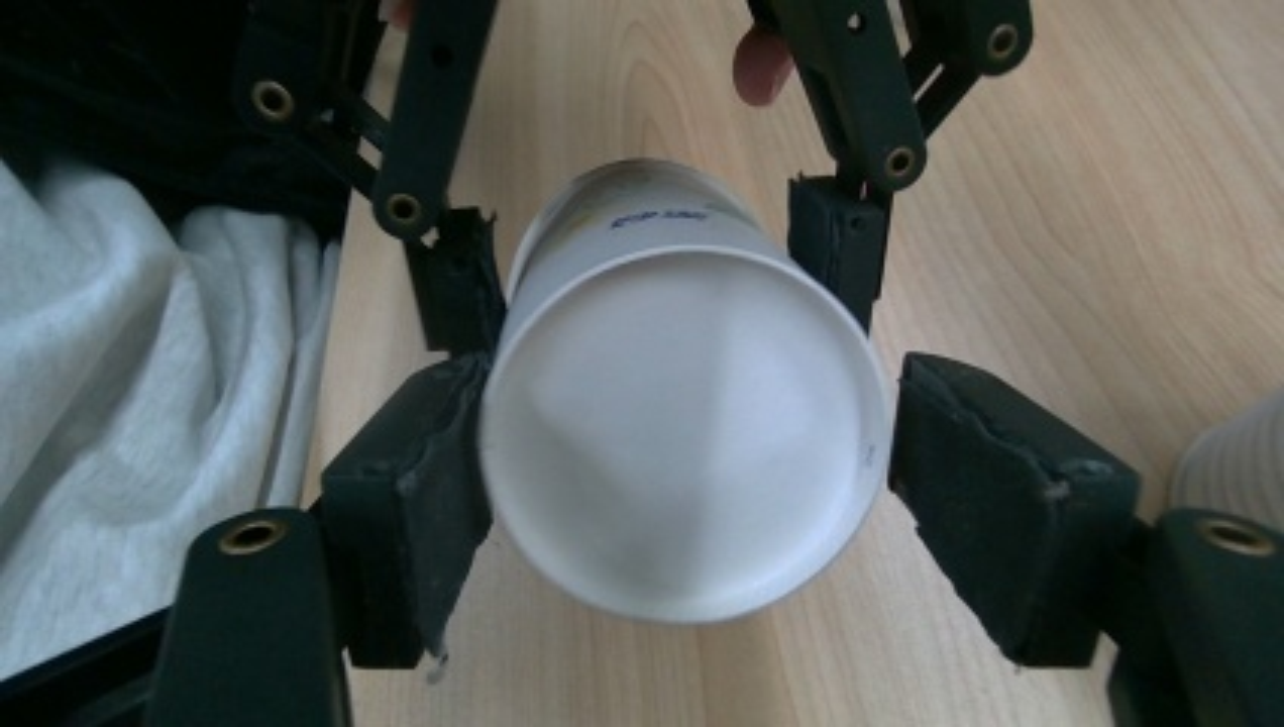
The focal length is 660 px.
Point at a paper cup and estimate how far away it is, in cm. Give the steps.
Location: (688, 431)
Edge pixels: (521, 547), (803, 272)
Apparent span = sqrt((803 - 521)**2 + (547 - 272)**2) = 394 px
Actual span ~ 4.7 cm
Depth = focal length * actual span / apparent span = 660 * 4.7 / 394 = 7.9 cm
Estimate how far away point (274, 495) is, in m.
0.206
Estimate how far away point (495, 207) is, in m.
0.262
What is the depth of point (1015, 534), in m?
0.069
